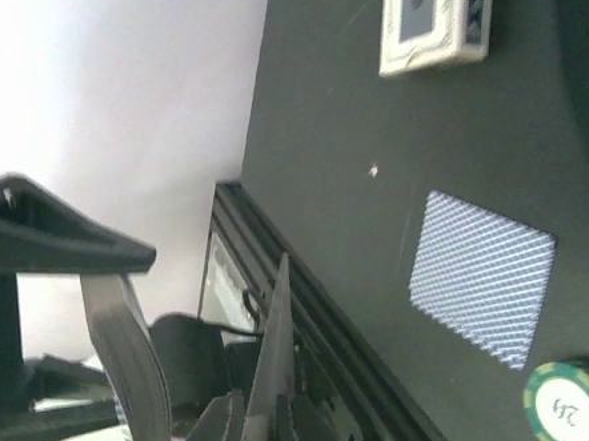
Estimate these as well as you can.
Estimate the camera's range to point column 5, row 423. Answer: It's 191 millimeters away.
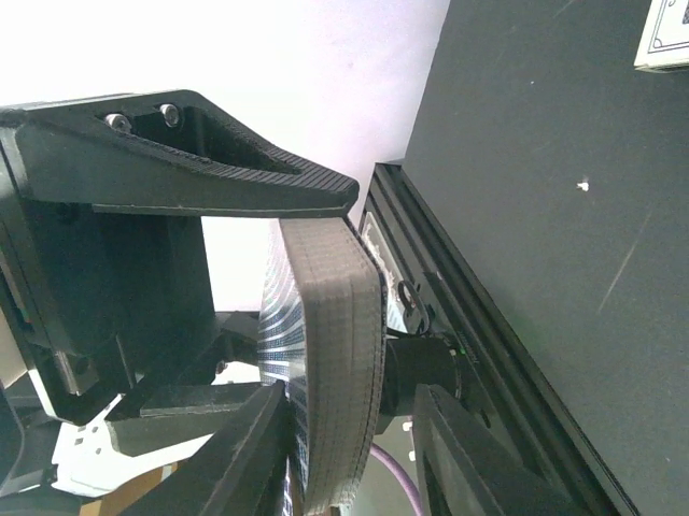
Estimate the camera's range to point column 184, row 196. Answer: It's 101 millimeters away.
